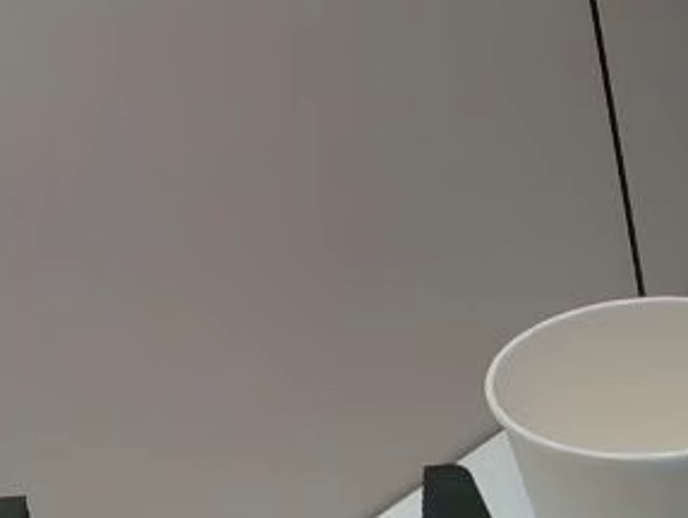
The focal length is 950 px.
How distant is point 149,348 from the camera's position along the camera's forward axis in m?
0.35

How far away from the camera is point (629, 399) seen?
0.34 meters

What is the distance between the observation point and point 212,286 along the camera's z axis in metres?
0.37

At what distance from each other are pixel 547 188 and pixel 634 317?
0.15m

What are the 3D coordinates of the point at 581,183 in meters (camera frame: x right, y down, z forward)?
(0.114, -0.038, 0.484)

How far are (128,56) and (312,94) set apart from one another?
0.270 ft

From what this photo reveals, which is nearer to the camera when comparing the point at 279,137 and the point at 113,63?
the point at 113,63

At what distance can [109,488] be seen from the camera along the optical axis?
0.35m

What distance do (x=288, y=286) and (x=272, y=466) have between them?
7.6 centimetres

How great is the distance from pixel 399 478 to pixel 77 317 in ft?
0.59

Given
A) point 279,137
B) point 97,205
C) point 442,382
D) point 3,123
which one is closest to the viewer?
point 3,123

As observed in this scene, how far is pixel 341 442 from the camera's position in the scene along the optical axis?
1.381 feet

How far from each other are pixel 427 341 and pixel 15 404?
0.19m

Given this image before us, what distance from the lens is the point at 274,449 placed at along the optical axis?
1.310 feet

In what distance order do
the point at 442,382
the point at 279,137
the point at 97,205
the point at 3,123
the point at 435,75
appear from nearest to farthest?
the point at 3,123, the point at 97,205, the point at 279,137, the point at 435,75, the point at 442,382

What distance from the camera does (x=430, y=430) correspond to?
45.1 cm

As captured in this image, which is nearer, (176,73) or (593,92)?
(176,73)

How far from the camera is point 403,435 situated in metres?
0.44

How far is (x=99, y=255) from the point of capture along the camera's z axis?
0.34 m

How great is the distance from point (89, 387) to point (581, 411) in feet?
0.56

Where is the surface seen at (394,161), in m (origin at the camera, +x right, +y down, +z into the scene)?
(0.020, -0.042, 0.411)

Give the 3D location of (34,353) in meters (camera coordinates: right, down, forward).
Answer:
(-0.110, 0.034, 0.326)
